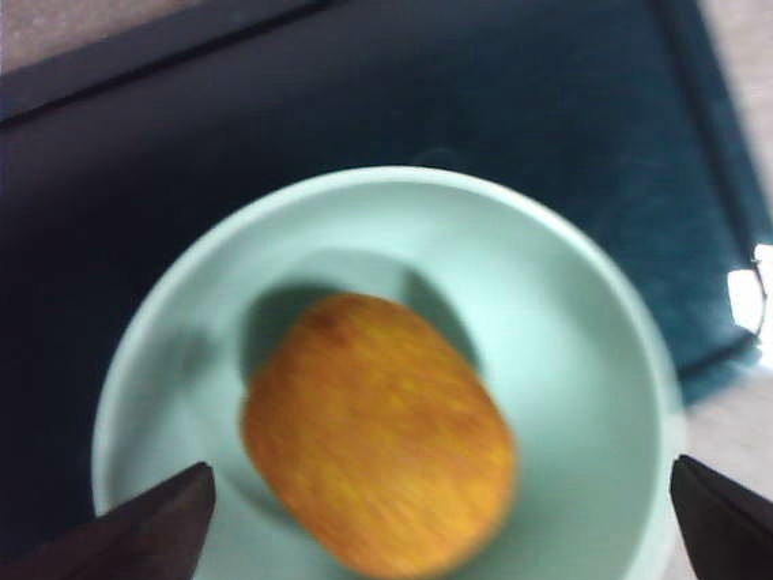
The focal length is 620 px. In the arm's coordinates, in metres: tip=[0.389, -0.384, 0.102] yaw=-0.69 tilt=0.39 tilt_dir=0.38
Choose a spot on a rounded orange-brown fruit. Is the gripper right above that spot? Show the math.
Rounded orange-brown fruit: pixel (377, 436)
Spot straight below the gripper: (433, 454)
Error right in the picture ~ -0.013 m
Error up in the picture ~ 0.005 m
Picture right, in the arm's axes = (cos(yaw), sin(yaw)) = (cos(-0.69), sin(-0.69)) = (0.771, -0.637)
Picture up, in the arm's axes = (-sin(yaw), cos(yaw)) = (0.637, 0.771)
Move = error right * picture right + error up * picture up = -0.013 * (0.771, -0.637) + 0.005 * (0.637, 0.771) = (-0.007, 0.012) m
Goal = tip + move = (0.389, -0.384) + (-0.007, 0.012) = (0.382, -0.372) m
Distance to move = sqrt((-0.007)**2 + 0.012**2) = 0.014 m
Lined up (within 0.02 m)? 0.014 < 0.02, so yes
